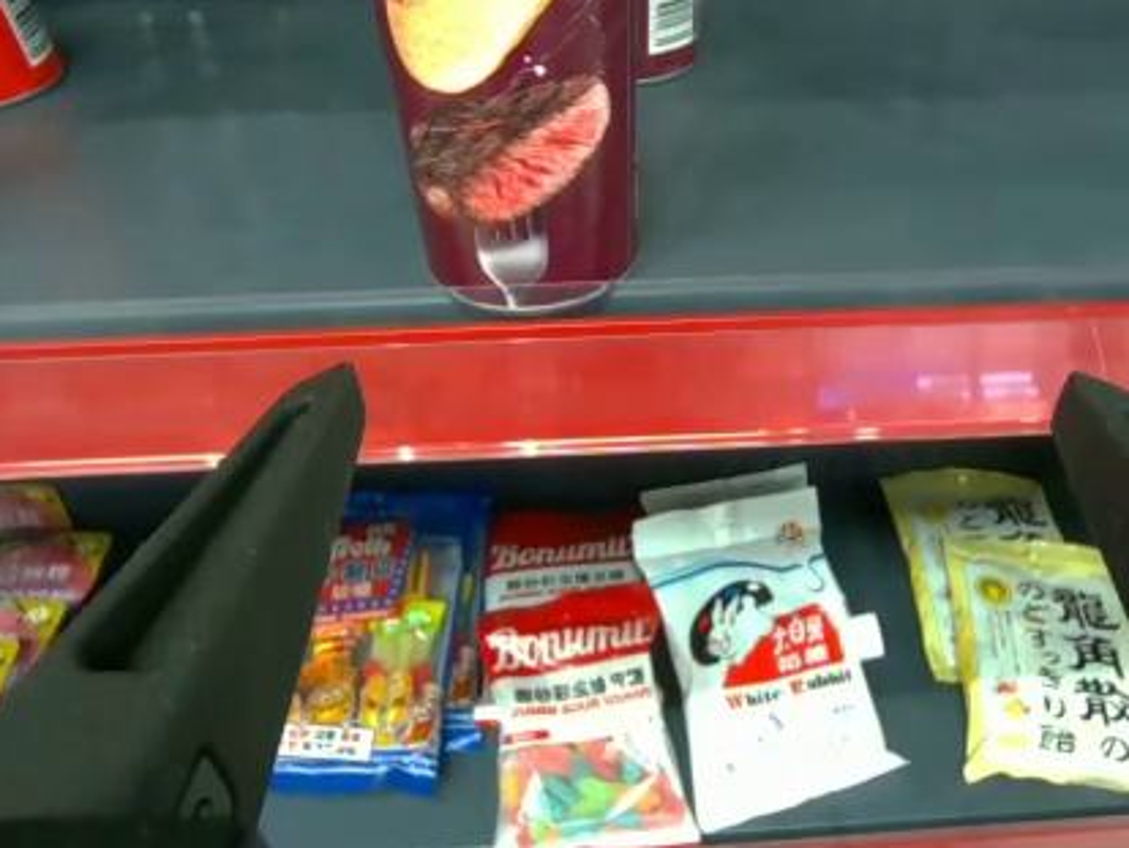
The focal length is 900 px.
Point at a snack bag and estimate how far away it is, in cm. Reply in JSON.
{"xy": [732, 557], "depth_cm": 65.2}
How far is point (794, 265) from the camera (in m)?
0.279
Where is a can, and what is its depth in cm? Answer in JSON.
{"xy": [500, 6], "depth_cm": 20.2}
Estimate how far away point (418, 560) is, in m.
0.680
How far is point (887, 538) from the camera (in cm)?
72.4
